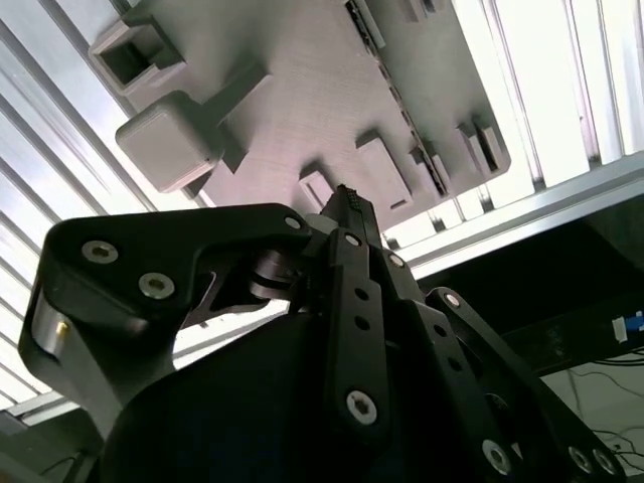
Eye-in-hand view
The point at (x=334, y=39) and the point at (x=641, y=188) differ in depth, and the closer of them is the point at (x=334, y=39).
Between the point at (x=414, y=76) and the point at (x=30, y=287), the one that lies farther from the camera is the point at (x=30, y=287).
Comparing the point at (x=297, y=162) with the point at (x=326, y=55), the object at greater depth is the point at (x=297, y=162).
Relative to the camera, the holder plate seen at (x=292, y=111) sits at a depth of 27 centimeters.
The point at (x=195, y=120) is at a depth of 14 centimeters.
